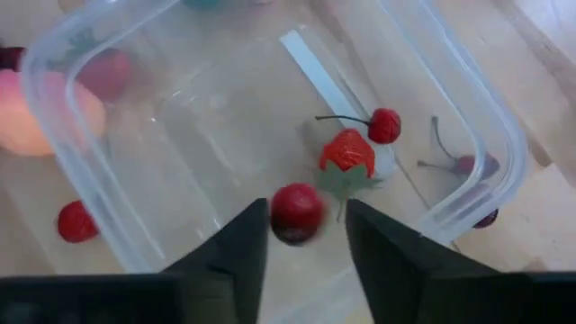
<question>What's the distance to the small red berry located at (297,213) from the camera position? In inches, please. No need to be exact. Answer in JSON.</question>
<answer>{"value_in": 4}</answer>
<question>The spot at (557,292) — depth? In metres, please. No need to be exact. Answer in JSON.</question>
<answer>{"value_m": 0.04}</answer>
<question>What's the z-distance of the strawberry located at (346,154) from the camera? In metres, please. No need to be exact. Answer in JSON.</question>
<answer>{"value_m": 0.17}</answer>
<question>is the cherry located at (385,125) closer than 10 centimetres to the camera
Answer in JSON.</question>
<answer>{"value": false}</answer>
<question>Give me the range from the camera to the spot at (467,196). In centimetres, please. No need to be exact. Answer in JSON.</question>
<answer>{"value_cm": 20}</answer>
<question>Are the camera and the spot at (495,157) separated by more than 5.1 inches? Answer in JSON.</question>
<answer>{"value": true}</answer>
